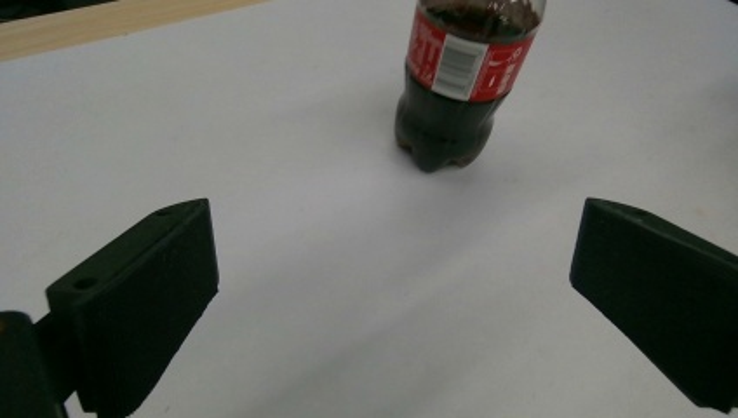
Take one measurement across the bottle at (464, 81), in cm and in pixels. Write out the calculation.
Actual size ≈ 5.6 cm
Edge pixels: (406, 70), (508, 90)
Size in pixels = sqrt((508 - 406)^2 + (90 - 70)^2) = 104 px
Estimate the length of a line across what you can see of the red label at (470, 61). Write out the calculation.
Actual size ≈ 5.6 cm
Edge pixels: (410, 48), (517, 72)
Size in pixels = sqrt((517 - 410)^2 + (72 - 48)^2) = 110 px
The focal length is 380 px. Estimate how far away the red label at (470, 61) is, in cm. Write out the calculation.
Distance = focal length * actual size / size in pixels = 380 * 5.6 / 110 = 19.3 cm
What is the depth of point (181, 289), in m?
0.08
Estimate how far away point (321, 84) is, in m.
0.29
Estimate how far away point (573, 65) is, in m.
0.34
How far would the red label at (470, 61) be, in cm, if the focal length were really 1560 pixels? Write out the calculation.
Distance = focal length * actual size / size in pixels = 1560 * 5.6 / 110 = 79.4 cm
